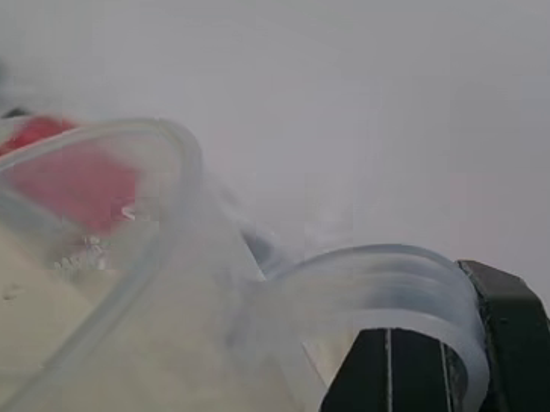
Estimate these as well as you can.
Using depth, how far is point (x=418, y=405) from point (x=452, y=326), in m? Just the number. 0.012
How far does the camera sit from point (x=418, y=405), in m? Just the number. 0.061
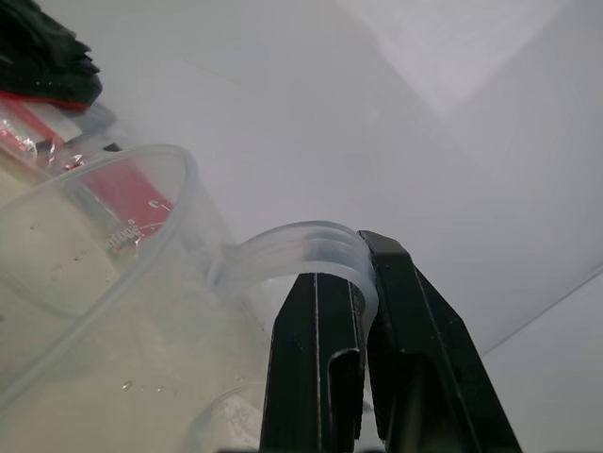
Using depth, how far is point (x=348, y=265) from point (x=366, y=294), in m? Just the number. 0.007
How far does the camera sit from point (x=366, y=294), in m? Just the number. 0.071
